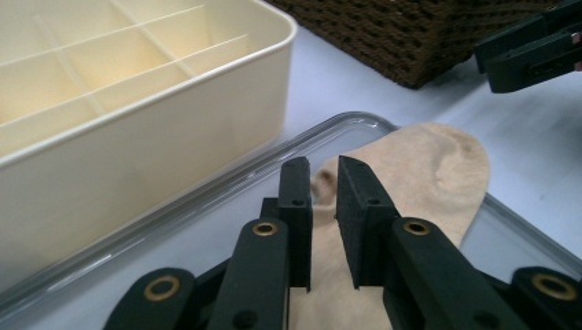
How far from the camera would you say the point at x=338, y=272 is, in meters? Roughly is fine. approximately 0.15 m
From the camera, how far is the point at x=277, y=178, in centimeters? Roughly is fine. approximately 20 cm
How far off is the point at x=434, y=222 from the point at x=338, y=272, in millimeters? approximately 64 mm
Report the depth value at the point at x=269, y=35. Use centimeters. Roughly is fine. approximately 20 cm
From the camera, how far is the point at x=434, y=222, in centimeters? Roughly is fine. approximately 17 cm
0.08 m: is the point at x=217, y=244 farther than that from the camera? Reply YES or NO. YES
